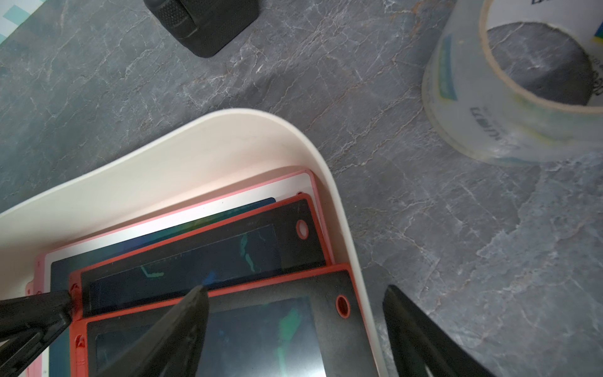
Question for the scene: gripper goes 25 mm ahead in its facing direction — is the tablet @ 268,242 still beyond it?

yes

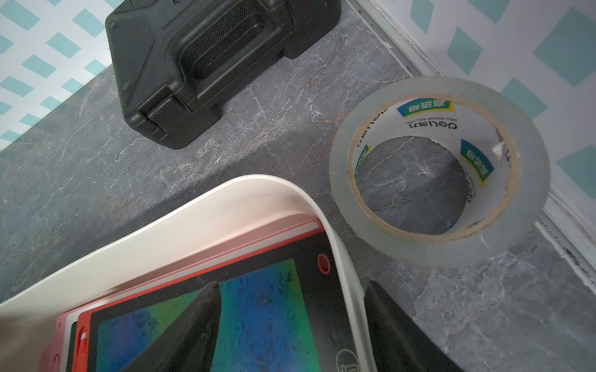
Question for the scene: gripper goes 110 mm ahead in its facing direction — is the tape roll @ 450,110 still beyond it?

no

